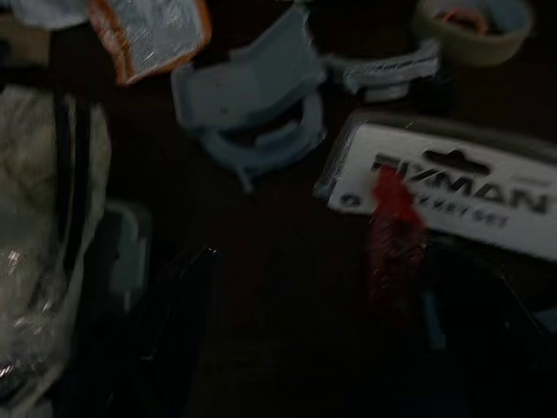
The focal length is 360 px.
<question>Tell me the distance from the camera to point (36, 170).
1: 17.0 cm 2: 7.9 cm 3: 11.6 cm</question>
<answer>3</answer>
<question>between point (195, 97) and point (231, 228) which is further from camera
1: point (231, 228) 2: point (195, 97)</question>
<answer>2</answer>
<question>Estimate the camera's range to point (539, 130).
1: 12.0 cm 2: 17.2 cm 3: 8.4 cm 4: 24.8 cm</question>
<answer>2</answer>
